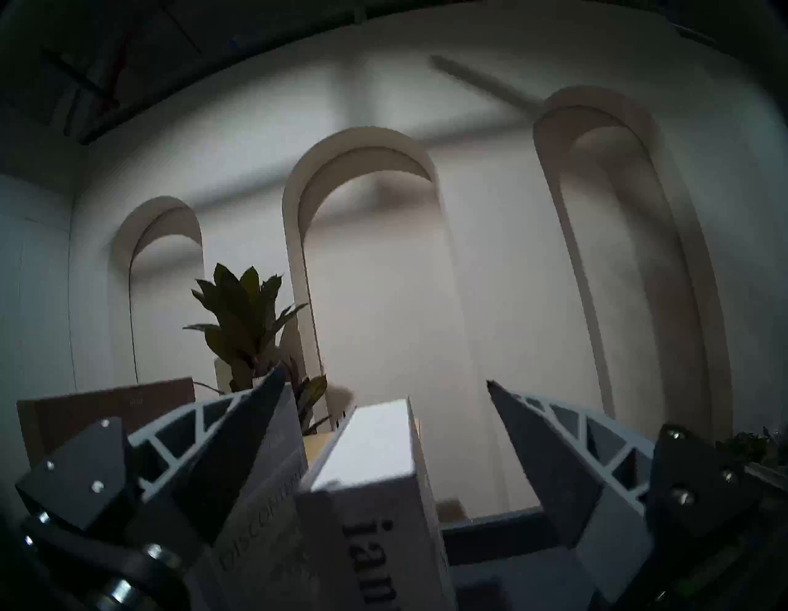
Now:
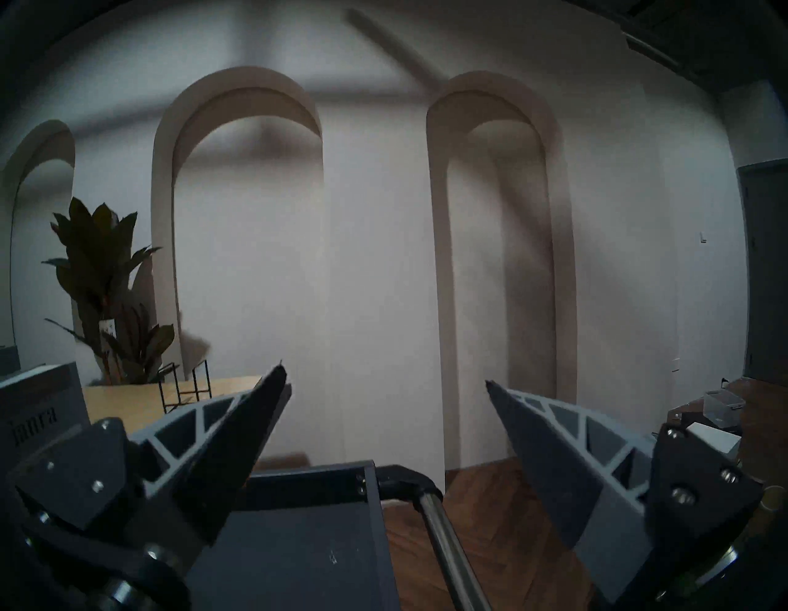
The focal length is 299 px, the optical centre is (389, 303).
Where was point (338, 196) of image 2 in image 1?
[465, 230]
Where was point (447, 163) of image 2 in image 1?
[558, 180]
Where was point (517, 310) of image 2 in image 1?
[662, 317]
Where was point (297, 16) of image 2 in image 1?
[386, 72]
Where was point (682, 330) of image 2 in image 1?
out of view
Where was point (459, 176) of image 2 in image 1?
[573, 190]
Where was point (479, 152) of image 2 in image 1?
[586, 163]
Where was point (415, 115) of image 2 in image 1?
[522, 140]
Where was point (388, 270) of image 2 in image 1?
[528, 295]
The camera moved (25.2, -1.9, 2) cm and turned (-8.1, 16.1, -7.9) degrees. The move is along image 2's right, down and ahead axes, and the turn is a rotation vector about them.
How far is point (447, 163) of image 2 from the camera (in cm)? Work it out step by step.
Same point in image 1: (558, 180)
Lens distortion: too large to triangulate
Estimated depth ~ 160.4 cm
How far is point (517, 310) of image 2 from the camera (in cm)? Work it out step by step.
Same point in image 1: (662, 317)
Lens distortion: too large to triangulate
Estimated depth ~ 170.1 cm
